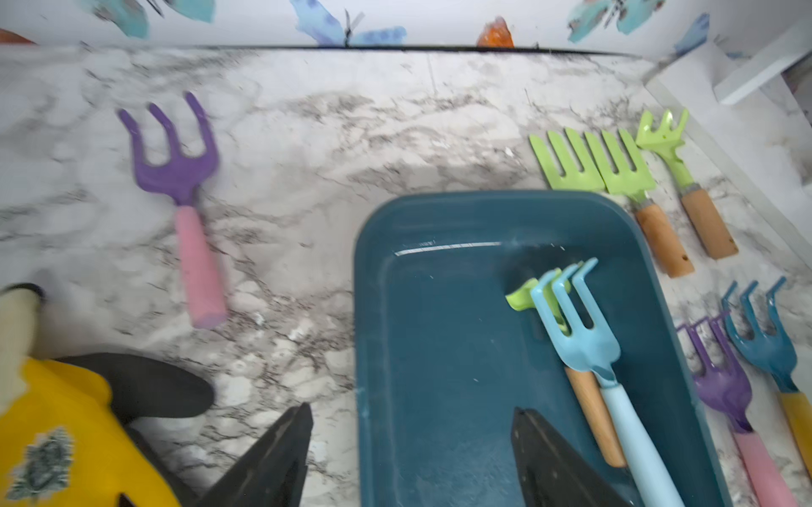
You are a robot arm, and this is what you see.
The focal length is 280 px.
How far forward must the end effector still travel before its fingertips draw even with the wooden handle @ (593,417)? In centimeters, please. 10.1 centimeters
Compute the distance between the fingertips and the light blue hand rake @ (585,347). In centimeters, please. 22.6 centimeters
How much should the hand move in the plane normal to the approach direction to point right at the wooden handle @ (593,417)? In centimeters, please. right 16.1 centimeters; down 14.2 centimeters
